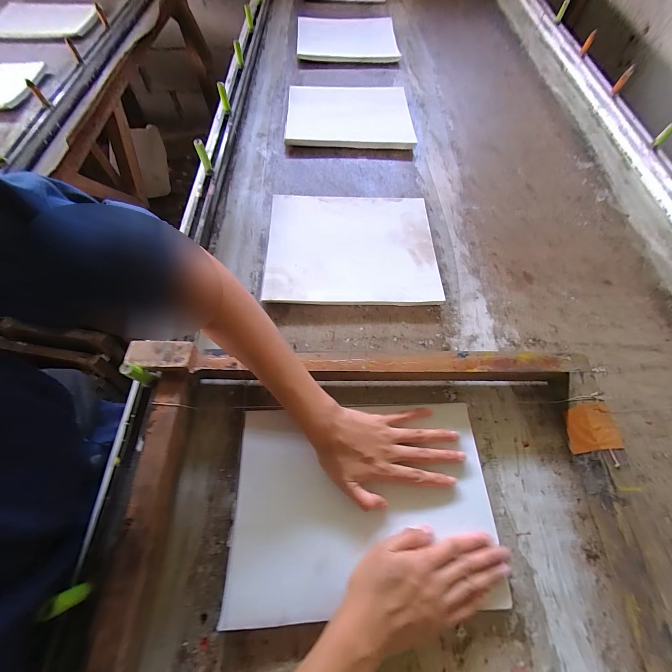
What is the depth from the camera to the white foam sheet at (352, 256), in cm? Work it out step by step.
Opposite edges: (265, 257), (437, 261)
True span across the line of sight ≈ 28.3 cm
Apparent span = sqrt((437 - 265)^2 + (261 - 257)^2) = 172 px
Focal length ≈ 280 px
Distance = focal length * true span / apparent span = 280 * 28.3 / 172 = 46.1 cm
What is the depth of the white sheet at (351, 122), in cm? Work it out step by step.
Opposite edges: (286, 119), (412, 121)
True span across the line of sight ≈ 28.3 cm
Apparent span = sqrt((412 - 286)^2 + (121 - 119)^2) = 126 px
Distance = focal length * true span / apparent span = 280 * 28.3 / 126 = 62.9 cm
